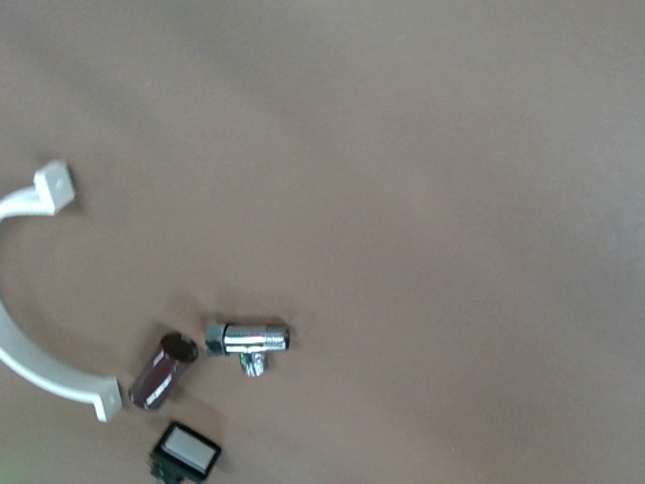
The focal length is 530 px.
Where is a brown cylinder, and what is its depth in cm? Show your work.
Location: (175, 353)
Edges: (137, 404), (187, 337)
Span in pixels = sqrt((187 - 137)^2 + (404 - 337)^2) = 84 px
True span: about 6.6 cm
Distance from the camera = focal length * true span / span in pixels = 530 * 6.6 / 84 = 41.6 cm
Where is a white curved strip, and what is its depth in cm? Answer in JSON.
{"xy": [51, 194], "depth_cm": 33.3}
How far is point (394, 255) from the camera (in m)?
0.36
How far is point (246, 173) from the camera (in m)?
0.34
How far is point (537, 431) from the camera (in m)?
0.43
